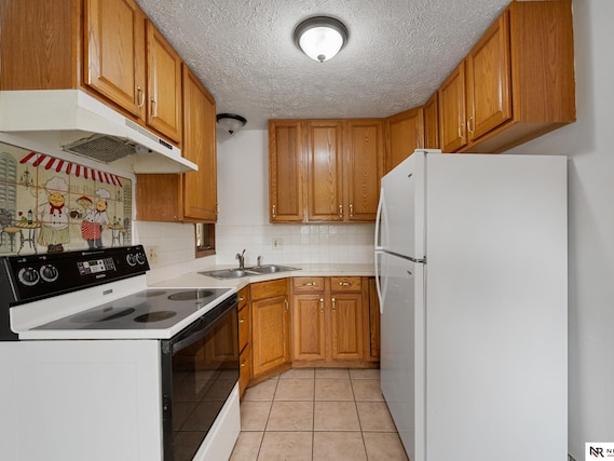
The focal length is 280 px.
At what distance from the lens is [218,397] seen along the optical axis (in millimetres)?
1370

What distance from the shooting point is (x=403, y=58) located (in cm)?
173

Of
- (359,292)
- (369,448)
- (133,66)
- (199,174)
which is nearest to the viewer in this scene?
(133,66)

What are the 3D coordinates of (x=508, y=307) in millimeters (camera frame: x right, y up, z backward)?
(955, -362, -1322)

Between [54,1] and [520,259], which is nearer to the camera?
[54,1]

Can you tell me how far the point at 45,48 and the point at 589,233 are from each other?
2.35m

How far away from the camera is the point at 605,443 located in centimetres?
120

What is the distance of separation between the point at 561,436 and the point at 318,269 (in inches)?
71.0

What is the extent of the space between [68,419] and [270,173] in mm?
2150

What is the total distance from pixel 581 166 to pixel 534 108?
1.14 ft

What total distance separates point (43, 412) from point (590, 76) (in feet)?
8.38

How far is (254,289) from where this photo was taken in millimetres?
2189

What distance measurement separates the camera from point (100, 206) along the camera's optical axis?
1.49 meters

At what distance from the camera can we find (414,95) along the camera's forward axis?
224cm

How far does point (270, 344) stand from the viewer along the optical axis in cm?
231

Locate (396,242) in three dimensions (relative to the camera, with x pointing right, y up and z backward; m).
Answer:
(0.52, -0.07, -1.61)

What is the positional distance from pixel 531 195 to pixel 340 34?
4.06 feet

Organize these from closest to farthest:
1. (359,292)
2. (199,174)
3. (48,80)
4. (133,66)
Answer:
1. (48,80)
2. (133,66)
3. (199,174)
4. (359,292)

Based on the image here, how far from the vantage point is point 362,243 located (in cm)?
298

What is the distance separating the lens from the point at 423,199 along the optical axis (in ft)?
4.33

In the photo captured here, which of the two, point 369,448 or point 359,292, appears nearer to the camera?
point 369,448

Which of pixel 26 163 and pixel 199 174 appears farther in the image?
pixel 199 174

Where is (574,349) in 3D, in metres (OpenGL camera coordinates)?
(1.29, -0.57, -1.34)
